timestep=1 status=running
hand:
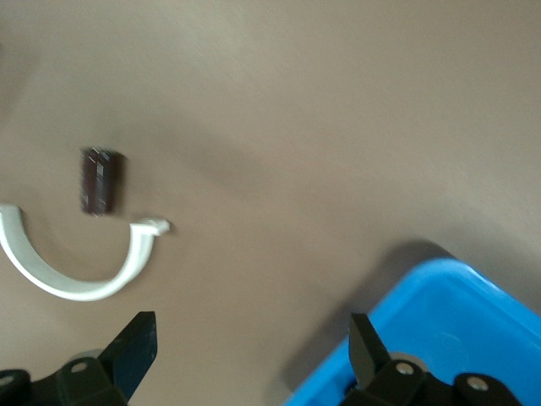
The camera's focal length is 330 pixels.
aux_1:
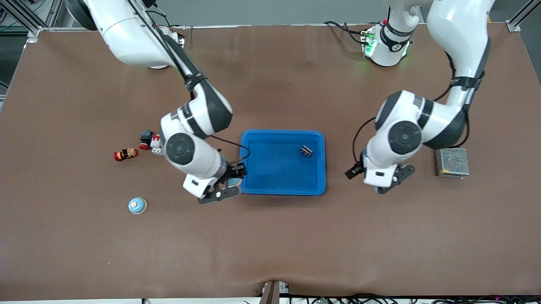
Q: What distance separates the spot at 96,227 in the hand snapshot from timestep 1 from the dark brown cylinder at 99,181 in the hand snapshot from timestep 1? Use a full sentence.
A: A straight line from the spot at 96,227 in the hand snapshot from timestep 1 to the dark brown cylinder at 99,181 in the hand snapshot from timestep 1 would be 6.4 centimeters long.
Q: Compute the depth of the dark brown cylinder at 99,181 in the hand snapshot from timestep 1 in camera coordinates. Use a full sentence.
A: The depth of the dark brown cylinder at 99,181 in the hand snapshot from timestep 1 is 30.8 centimeters.
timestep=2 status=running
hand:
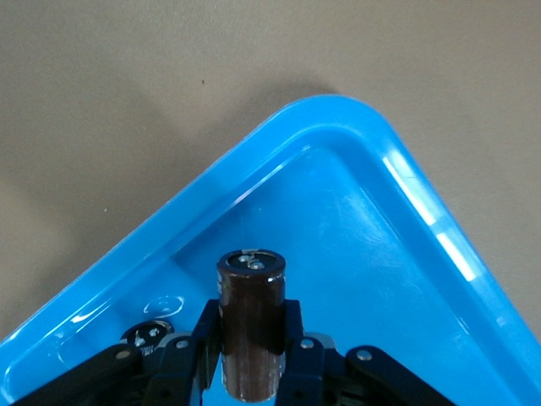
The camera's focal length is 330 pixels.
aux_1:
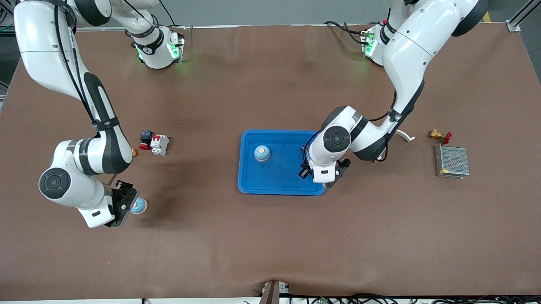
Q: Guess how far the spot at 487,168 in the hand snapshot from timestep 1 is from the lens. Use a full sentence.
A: The image puts the spot at 487,168 in the hand snapshot from timestep 1 at a depth of 28.2 centimeters.
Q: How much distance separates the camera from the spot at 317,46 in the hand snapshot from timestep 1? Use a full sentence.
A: The image puts the spot at 317,46 in the hand snapshot from timestep 1 at a depth of 27.7 centimeters.
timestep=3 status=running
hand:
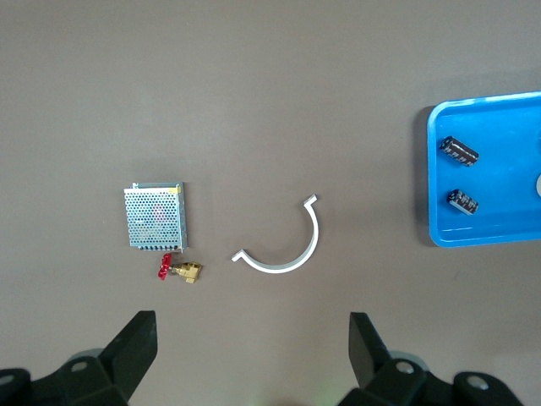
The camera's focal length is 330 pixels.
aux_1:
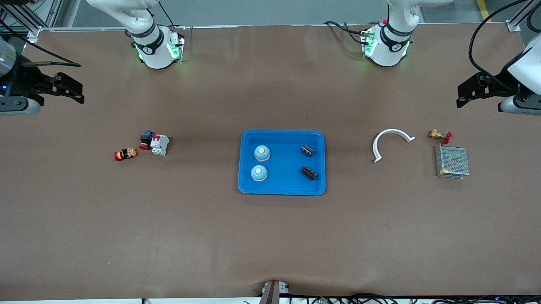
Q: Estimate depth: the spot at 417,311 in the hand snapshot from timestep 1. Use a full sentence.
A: The depth at the spot at 417,311 in the hand snapshot from timestep 1 is 31.7 centimeters.
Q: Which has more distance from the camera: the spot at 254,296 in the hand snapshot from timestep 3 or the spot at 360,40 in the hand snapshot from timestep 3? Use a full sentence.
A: Between the spot at 254,296 in the hand snapshot from timestep 3 and the spot at 360,40 in the hand snapshot from timestep 3, the one that lies farther from the camera is the spot at 254,296 in the hand snapshot from timestep 3.
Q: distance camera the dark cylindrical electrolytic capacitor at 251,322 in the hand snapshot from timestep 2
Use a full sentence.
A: Judging by eye, the dark cylindrical electrolytic capacitor at 251,322 in the hand snapshot from timestep 2 is 13.3 centimeters from the camera.
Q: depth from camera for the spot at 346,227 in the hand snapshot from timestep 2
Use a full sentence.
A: The image puts the spot at 346,227 in the hand snapshot from timestep 2 at a depth of 18.1 centimeters.
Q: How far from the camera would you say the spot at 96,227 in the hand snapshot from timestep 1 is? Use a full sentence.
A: The distance between the lens and the spot at 96,227 in the hand snapshot from timestep 1 is 34.6 centimeters.
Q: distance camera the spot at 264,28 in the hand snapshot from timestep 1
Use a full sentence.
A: The spot at 264,28 in the hand snapshot from timestep 1 sits 28.0 centimeters from the camera.
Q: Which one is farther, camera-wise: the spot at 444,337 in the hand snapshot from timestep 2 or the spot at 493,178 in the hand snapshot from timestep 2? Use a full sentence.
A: Out of the spot at 444,337 in the hand snapshot from timestep 2 and the spot at 493,178 in the hand snapshot from timestep 2, the one further from the camera is the spot at 444,337 in the hand snapshot from timestep 2.
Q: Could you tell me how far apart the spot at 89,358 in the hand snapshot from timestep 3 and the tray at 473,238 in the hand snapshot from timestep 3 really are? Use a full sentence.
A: The real-world distance between the spot at 89,358 in the hand snapshot from timestep 3 and the tray at 473,238 in the hand snapshot from timestep 3 is approximately 66.1 centimeters.
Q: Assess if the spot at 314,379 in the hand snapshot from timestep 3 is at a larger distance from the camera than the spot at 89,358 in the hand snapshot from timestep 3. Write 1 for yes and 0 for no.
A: 1
